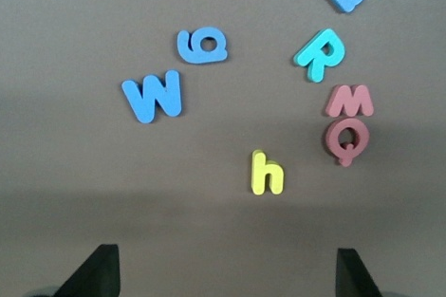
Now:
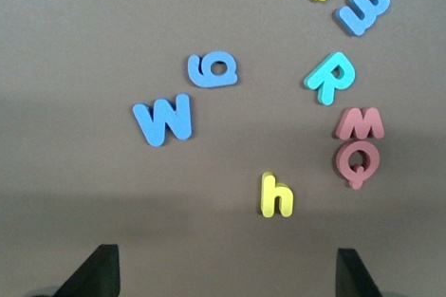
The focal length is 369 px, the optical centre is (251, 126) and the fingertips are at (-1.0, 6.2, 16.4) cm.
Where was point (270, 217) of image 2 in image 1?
[260, 195]
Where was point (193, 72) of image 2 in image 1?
[182, 48]
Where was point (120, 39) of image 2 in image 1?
[109, 14]
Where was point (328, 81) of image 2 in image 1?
[318, 58]
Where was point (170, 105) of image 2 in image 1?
[159, 82]
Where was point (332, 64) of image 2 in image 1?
[322, 40]
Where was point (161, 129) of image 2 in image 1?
[151, 106]
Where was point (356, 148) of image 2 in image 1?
[345, 125]
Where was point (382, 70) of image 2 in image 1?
[372, 48]
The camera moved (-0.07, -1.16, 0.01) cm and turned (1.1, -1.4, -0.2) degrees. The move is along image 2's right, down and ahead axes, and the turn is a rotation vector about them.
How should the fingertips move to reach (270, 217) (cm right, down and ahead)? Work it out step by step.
Same point in image 1: (260, 195)
Lens distortion: small
With the camera's turn undone = (260, 195) rotated by (-1.1, 1.4, 0.2) degrees = (269, 202)
Disparity in y = 202 - 217 = -15 px
Pixels from centre = 202 - 126 = 76 px
Depth = (focal length × move down - pixels from centre × move ahead) / disparity = (369 × (-1.16) - 76 × 0.01) / (-15) = (-428.04 - 0.76) / (-15) = -428.8 / (-15) = 28.6 cm
Right of the camera = (x - centre x) × depth / focal length = (270 - 251) × 28.6 / 369 = 1.5 cm
Down from the camera = (y - centre y) × depth / focal length = (217 - 126) × 28.6 / 369 = 7.1 cm
Offset = (right, down, depth) - fingertips = (1.5, 7.1, 28.6) - (-1.0, 6.2, 16.4) = (2.5, 0.9, 12.2) cm
Would the fingertips close on that exact spot? no
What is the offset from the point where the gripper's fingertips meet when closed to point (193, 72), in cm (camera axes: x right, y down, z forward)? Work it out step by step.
Same point in image 1: (182, 48)
Lens distortion: small
With the camera's turn undone = (182, 48) rotated by (-1.1, 1.4, 0.2) degrees = (192, 55)
Disparity in y = 55 - 72 = -17 px
Pixels from centre = 55 - 126 = -71 px
Depth = (focal length × move down - pixels from centre × move ahead) / disparity = (369 × (-1.16) - (-71) × 0.01) / (-17) = (-428.04 - (-0.71)) / (-17) = -427.33 / (-17) = 25.1 cm
Right of the camera = (x - centre x) × depth / focal length = (193 - 251) × 25.1 / 369 = -3.9 cm
Down from the camera = (y - centre y) × depth / focal length = (72 - 126) × 25.1 / 369 = -3.7 cm
Offset = (right, down, depth) - fingertips = (-3.9, -3.7, 25.1) - (-1.0, 6.2, 16.4) = (-2.9, -9.9, 8.7) cm
Would the fingertips close on that exact spot? no
